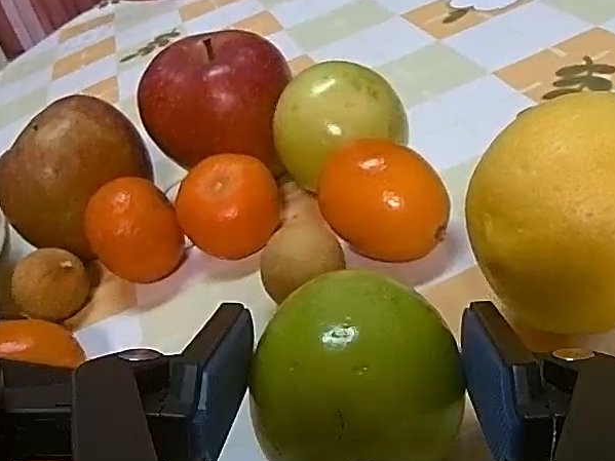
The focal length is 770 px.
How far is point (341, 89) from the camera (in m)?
0.273
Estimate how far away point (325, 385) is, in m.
0.126
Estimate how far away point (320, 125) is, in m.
0.271
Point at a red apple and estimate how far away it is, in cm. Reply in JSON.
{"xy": [206, 97], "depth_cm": 29.3}
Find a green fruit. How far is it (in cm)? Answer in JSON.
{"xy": [354, 375], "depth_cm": 12.7}
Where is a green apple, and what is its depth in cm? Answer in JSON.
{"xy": [332, 106], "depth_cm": 27.2}
